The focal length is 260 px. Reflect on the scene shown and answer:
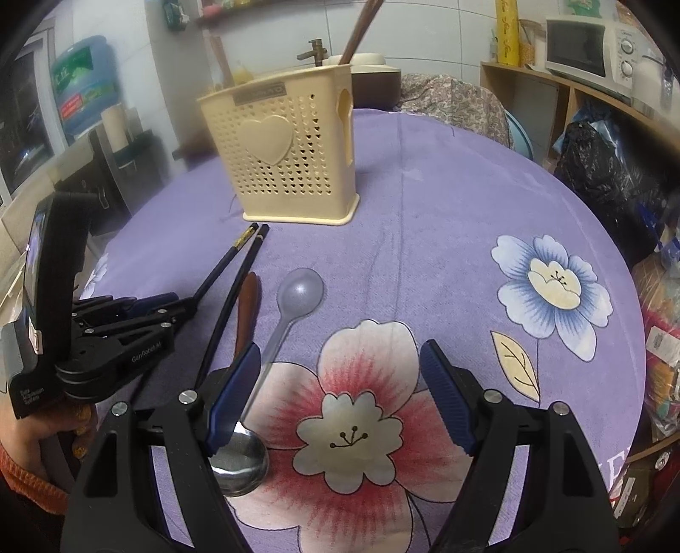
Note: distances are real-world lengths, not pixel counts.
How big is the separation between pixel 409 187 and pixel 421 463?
0.285 m

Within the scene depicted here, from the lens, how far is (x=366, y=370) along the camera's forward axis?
0.158m

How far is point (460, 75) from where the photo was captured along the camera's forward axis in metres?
0.849

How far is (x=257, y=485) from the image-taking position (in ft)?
0.347

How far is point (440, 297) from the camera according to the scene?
0.189 m

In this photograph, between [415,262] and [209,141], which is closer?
[415,262]

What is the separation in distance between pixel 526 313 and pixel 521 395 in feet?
0.224

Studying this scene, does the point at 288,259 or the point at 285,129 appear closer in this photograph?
the point at 285,129

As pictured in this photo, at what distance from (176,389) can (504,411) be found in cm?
20.5

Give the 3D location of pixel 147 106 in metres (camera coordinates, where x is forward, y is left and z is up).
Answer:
(0.635, 0.744, 0.653)

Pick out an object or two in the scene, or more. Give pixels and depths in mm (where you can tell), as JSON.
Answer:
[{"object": "metal spoon bowl", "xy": [240, 462], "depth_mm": 111}, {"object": "microwave", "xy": [582, 47]}]

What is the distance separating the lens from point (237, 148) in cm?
21.8

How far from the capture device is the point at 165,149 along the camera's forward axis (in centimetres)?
78.6

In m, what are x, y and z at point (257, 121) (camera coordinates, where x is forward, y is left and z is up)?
(0.192, 0.072, 0.134)

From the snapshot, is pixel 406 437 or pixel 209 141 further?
pixel 209 141

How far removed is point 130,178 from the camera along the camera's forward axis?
2.283 ft

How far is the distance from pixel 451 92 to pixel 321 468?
0.858m

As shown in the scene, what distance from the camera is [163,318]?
144 millimetres
